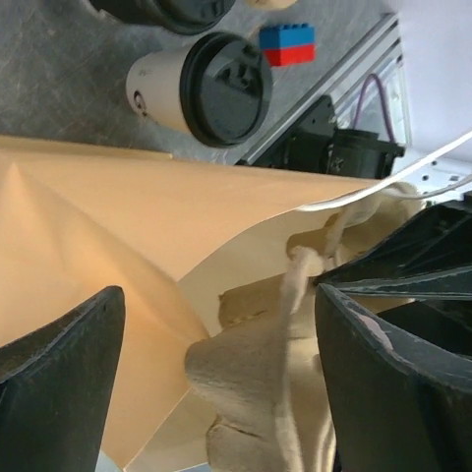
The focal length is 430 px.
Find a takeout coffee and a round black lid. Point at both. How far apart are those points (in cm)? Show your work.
Takeout coffee: pixel (200, 84), depth: about 31.0 cm
Round black lid: pixel (226, 81), depth: about 32.7 cm
Difference in the image plane: about 2.1 cm
Depth difference = 32.7 - 31.0 = 1.7 cm
Straight-line distance = sqrt(difference in the image plane^2 + depth difference^2) = sqrt(2.1^2 + 1.7^2) = 2.7 cm
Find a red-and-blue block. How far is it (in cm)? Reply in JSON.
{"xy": [287, 39], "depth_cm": 48.1}
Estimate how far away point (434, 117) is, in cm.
76.7
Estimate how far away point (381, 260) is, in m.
0.219
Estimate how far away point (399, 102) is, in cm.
76.5
